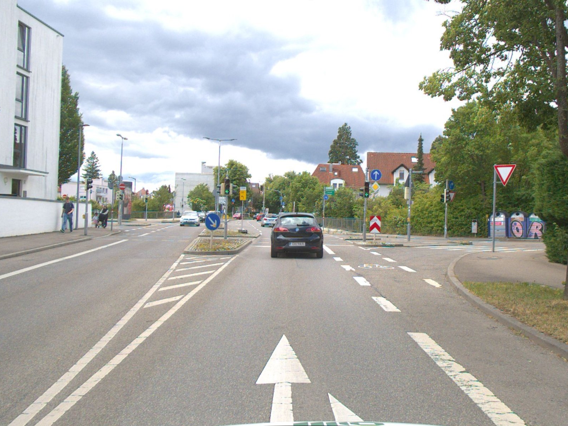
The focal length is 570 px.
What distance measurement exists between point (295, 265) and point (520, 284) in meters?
6.36

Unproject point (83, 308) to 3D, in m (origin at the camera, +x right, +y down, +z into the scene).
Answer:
(-3.06, 1.39, 8.91)

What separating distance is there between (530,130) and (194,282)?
7263 millimetres

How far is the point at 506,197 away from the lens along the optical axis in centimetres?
3794

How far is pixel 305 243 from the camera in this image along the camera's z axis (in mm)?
17775

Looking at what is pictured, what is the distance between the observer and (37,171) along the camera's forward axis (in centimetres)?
3419

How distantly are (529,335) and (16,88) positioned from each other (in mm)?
33806

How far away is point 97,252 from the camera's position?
20.6 m

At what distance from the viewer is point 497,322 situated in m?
7.99

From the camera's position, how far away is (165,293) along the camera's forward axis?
1053cm

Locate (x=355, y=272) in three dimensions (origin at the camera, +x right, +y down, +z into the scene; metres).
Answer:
(1.78, 1.41, 14.11)

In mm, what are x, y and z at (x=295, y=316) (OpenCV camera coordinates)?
(171, 1405, 8149)

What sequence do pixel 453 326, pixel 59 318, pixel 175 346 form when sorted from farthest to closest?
pixel 59 318 → pixel 453 326 → pixel 175 346

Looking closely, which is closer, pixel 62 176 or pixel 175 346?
pixel 175 346

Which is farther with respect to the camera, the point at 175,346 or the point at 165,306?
the point at 165,306

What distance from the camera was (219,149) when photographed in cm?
5825

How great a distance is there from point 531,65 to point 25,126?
32.2m

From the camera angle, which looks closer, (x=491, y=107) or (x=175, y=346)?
(x=175, y=346)

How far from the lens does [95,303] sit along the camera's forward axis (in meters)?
9.43

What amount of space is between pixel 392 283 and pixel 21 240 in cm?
1812

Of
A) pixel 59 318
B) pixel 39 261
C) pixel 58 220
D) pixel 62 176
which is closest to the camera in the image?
pixel 59 318

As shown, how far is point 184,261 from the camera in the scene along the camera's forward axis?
17.0m

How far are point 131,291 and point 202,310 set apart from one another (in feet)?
9.24
